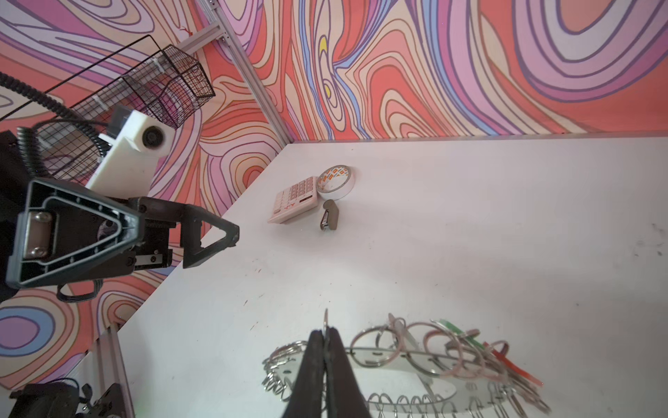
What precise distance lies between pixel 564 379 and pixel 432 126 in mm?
457

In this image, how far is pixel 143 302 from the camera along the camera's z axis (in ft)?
2.136

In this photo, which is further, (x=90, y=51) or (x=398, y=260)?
(x=90, y=51)

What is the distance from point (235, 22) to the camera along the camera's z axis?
2.196 ft

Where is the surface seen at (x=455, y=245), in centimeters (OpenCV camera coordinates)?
(19.7, 5.1, 34.2)

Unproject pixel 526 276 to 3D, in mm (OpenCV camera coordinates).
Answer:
(247, 77, 279)

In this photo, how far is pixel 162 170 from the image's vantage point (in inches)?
25.35

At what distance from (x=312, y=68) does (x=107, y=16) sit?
0.469 meters

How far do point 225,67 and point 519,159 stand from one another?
0.778 metres

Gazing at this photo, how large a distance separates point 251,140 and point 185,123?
202 mm

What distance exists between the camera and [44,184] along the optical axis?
5.92 inches

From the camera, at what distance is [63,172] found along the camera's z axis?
0.493 meters

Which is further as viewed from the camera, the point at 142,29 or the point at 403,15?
the point at 142,29

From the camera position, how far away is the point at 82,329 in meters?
0.570

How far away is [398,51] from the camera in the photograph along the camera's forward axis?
476mm

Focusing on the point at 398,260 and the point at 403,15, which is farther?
the point at 403,15

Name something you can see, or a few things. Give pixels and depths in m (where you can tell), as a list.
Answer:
- calculator [294,200]: 0.558 m
- small brown clip [328,216]: 0.467 m
- red tag [516,368]

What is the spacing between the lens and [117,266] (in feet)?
0.652
